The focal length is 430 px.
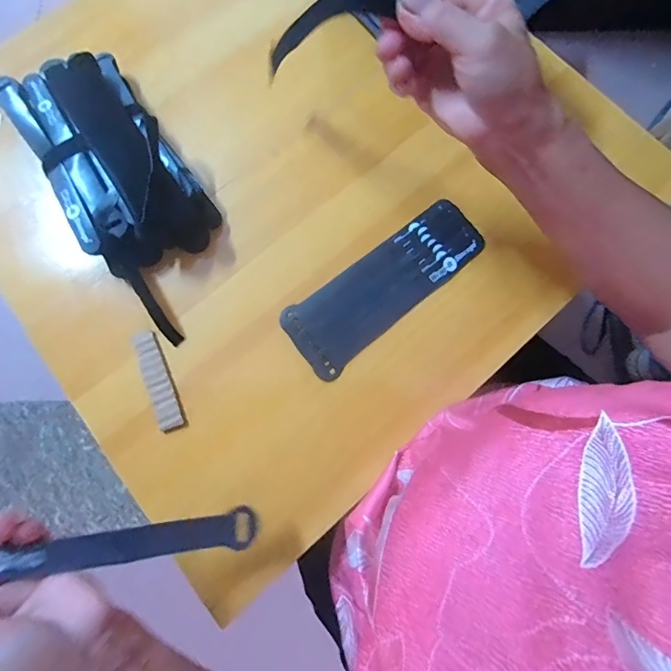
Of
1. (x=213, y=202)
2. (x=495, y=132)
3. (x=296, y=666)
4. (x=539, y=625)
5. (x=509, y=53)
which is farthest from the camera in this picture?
(x=296, y=666)

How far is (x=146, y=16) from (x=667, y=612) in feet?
2.107

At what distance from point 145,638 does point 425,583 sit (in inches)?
6.78

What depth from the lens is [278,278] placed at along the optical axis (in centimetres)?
40.7

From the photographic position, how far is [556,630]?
0.205 m

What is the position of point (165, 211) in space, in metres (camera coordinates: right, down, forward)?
(-0.157, -0.117, 0.376)

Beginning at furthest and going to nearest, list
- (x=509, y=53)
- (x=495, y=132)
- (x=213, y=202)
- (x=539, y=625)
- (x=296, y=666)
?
(x=296, y=666) > (x=213, y=202) > (x=495, y=132) > (x=509, y=53) > (x=539, y=625)

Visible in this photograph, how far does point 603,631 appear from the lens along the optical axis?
0.198 meters

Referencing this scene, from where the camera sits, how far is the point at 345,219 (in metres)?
0.416

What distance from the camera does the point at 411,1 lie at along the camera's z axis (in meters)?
0.231

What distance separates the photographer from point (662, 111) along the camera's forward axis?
922 mm

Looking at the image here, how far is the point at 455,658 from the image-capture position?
0.700 feet

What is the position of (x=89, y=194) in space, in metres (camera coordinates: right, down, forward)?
(-0.221, -0.128, 0.361)

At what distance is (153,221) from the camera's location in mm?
372

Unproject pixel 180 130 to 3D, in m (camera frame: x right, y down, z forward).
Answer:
(-0.161, -0.215, 0.412)

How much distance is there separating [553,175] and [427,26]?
126 mm

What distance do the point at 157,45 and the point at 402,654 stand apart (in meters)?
0.587

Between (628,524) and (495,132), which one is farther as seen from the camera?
(495,132)

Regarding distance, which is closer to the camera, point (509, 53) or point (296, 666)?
point (509, 53)

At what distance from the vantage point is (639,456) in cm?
23.1

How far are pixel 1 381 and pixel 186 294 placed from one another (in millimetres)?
723

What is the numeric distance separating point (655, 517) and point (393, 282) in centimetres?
24.5

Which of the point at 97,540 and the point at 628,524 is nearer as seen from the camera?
the point at 628,524
